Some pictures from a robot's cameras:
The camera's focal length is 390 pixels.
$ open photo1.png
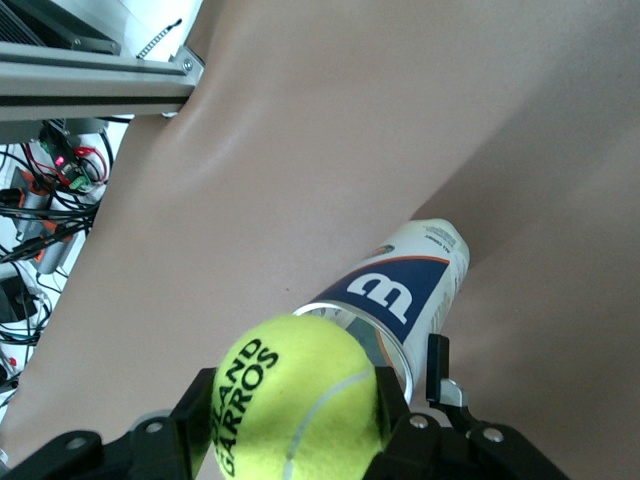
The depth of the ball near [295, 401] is 12.2 cm.
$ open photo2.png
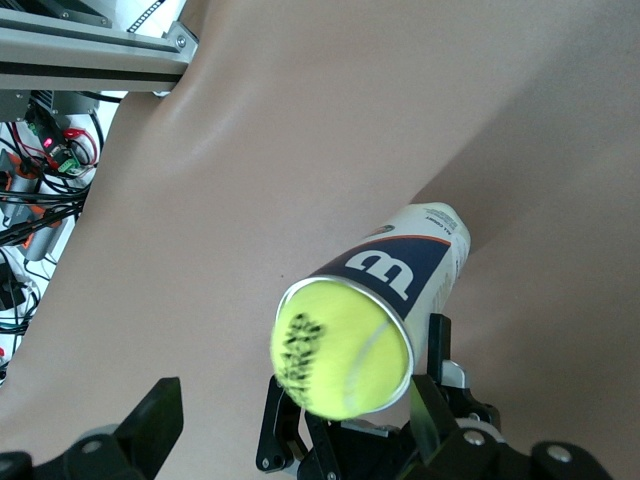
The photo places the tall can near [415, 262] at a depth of 22.2 cm.
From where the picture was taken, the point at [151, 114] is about 43.5 cm away.
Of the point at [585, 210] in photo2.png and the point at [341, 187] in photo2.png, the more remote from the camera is the point at [341, 187] in photo2.png.
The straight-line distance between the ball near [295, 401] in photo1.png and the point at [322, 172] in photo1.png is 29.7 cm.
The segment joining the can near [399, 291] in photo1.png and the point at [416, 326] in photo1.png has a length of 2.2 cm.
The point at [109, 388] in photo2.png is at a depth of 65.5 cm.
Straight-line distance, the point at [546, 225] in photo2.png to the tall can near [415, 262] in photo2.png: 17.2 cm.
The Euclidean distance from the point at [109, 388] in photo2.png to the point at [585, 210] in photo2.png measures 72.6 cm.
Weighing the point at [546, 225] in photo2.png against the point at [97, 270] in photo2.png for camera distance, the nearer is the point at [546, 225] in photo2.png.
